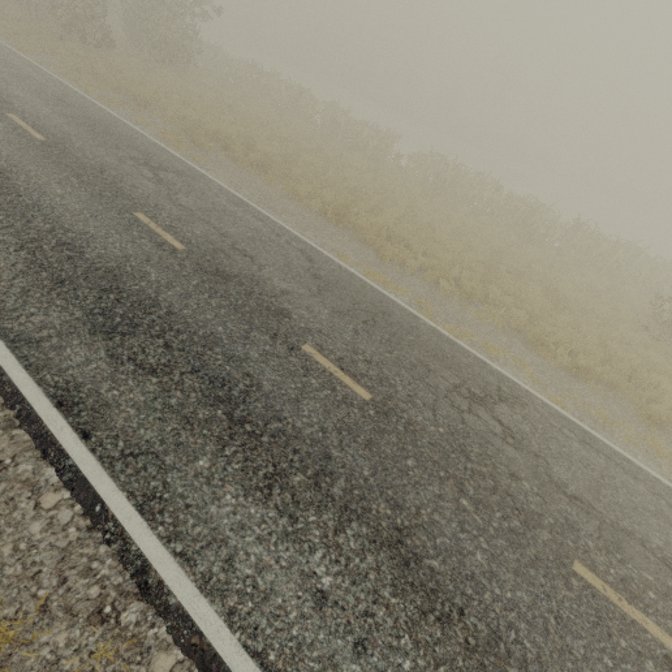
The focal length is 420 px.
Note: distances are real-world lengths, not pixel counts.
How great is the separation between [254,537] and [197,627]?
917 millimetres

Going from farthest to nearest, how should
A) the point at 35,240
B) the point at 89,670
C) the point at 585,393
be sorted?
1. the point at 585,393
2. the point at 35,240
3. the point at 89,670

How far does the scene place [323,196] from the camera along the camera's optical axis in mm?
14408

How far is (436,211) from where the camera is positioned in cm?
1886

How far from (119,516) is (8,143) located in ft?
32.9

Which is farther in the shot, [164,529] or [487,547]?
[487,547]

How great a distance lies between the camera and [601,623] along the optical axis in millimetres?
4963

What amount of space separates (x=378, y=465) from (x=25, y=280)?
19.8 ft

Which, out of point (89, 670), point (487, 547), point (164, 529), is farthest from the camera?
point (487, 547)

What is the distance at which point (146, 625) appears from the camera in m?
3.84

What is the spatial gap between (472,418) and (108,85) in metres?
20.2

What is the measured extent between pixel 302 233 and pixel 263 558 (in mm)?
9041

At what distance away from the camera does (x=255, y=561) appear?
4392 mm

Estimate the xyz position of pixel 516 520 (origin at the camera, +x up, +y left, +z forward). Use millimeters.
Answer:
(-2520, -2487, 5760)

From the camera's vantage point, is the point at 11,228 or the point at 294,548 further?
the point at 11,228

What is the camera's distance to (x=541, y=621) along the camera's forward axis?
4.75 metres

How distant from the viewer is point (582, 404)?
9059 mm

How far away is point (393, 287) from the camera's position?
1070 centimetres

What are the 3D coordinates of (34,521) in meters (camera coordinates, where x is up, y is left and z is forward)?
(-1.82, 2.96, 4.24)

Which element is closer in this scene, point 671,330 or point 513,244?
point 671,330

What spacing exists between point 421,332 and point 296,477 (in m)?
4.92

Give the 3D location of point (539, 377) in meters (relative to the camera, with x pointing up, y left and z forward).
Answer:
(-0.95, -4.80, 9.71)
